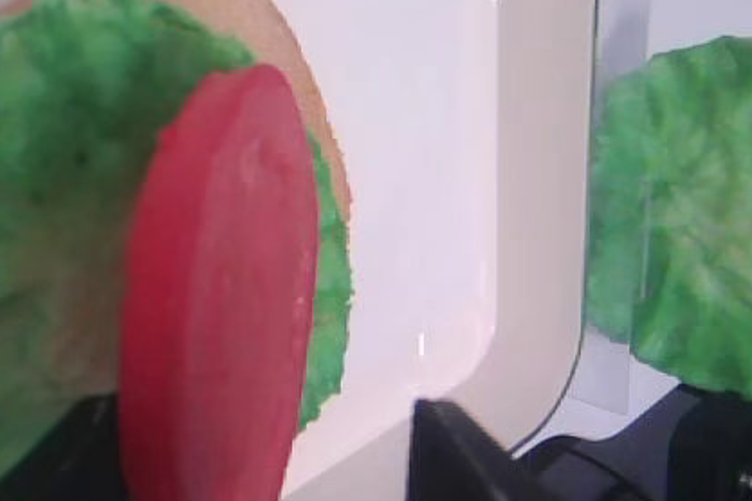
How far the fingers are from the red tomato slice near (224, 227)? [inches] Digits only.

1.2

